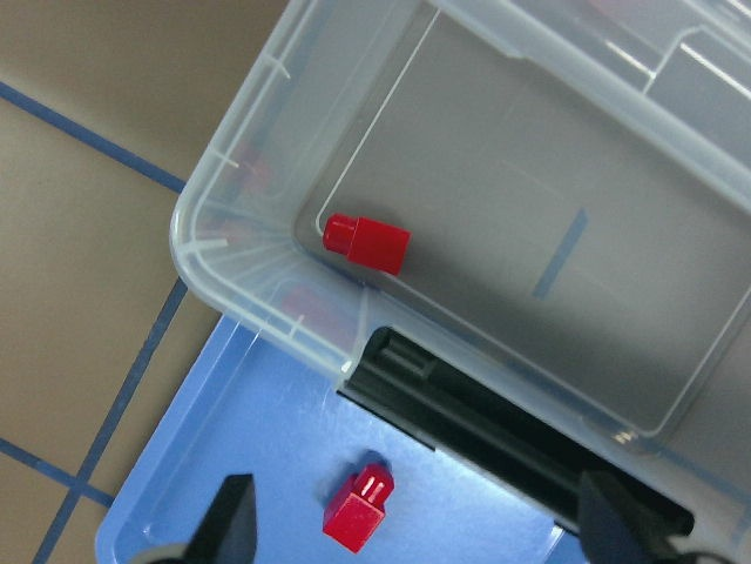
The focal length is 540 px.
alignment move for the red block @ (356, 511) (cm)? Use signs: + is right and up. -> [-3, -13]
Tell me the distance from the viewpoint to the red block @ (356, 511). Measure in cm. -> 39
